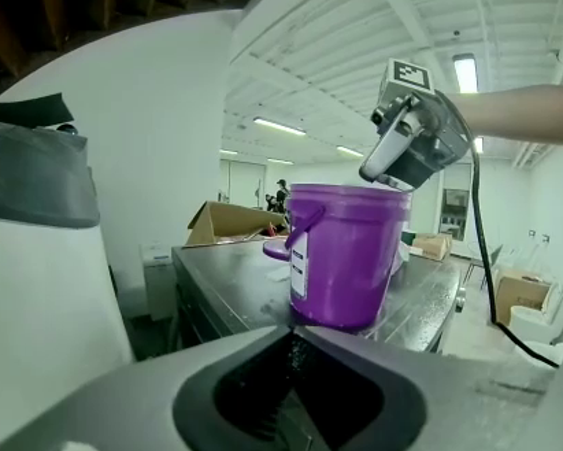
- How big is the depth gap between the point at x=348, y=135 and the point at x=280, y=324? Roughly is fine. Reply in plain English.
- 406 centimetres.
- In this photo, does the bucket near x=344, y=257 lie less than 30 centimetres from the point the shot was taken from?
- Yes.
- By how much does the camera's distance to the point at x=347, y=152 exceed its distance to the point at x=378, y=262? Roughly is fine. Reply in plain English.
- The point at x=347, y=152 sits 435 centimetres further back.
